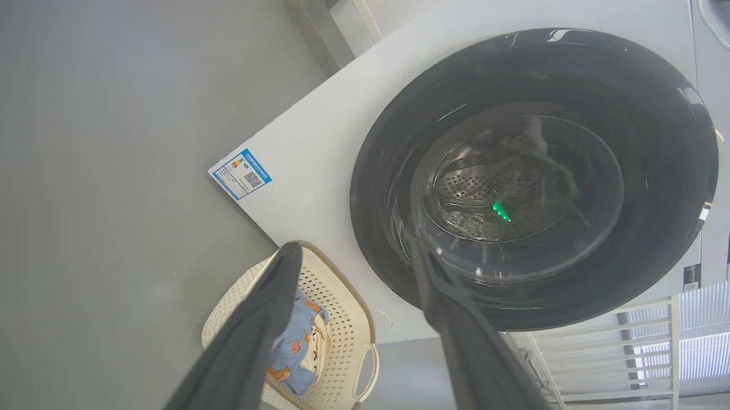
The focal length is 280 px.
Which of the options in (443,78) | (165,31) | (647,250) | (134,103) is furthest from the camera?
(165,31)

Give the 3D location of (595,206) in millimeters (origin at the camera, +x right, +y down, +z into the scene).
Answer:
(343, 13, 409)

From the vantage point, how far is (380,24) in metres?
0.84

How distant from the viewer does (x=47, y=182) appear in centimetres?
33.4

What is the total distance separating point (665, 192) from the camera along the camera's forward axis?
0.34 m

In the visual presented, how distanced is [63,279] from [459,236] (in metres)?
0.57

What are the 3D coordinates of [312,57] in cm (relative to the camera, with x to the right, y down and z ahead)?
(-16.9, -47.8, 96.0)

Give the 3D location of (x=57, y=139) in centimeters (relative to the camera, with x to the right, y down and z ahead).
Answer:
(-40.0, -7.8, 35.6)

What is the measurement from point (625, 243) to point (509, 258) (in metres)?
0.17

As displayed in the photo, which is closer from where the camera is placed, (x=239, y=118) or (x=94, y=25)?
(x=94, y=25)

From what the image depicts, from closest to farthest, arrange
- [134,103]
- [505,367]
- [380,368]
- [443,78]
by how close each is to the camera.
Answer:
[505,367], [443,78], [134,103], [380,368]

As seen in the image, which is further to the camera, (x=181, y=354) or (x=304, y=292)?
(x=304, y=292)

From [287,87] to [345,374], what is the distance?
75.4 cm

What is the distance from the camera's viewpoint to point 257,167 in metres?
0.47

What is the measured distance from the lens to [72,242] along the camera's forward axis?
33.7 cm

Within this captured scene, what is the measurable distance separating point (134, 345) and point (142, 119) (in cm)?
34.5

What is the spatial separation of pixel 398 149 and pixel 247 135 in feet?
1.37

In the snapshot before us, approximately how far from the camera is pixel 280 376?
43.7cm

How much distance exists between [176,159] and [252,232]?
0.19 meters

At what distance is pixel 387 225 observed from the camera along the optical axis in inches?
17.45

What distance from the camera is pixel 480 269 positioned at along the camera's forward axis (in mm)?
511

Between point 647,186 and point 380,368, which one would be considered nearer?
point 647,186

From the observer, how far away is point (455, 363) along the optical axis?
7.1 centimetres
